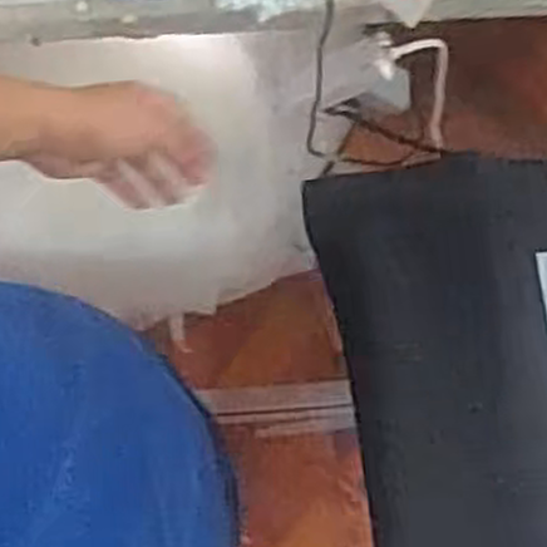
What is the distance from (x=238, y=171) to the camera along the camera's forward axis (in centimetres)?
107.3

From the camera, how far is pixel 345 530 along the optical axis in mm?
1470

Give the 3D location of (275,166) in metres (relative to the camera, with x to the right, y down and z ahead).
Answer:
(0.001, -0.118, 1.070)

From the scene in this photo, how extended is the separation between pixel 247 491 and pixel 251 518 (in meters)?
0.041

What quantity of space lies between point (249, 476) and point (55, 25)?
89.0 centimetres

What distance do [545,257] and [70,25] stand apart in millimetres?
398

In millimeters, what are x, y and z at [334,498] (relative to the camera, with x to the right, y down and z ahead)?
(89, 336, 1474)

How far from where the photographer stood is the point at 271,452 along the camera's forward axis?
4.843 feet

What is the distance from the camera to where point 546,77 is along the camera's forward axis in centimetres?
170.2

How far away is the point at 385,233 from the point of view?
626 mm

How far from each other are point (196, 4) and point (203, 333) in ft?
2.580

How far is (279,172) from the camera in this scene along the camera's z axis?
106.9 centimetres

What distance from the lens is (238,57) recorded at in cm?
102.5

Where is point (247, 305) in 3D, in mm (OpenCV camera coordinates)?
(-40, 48, 1461)

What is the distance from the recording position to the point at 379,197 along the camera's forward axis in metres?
0.628

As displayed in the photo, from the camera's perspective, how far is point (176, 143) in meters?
0.701
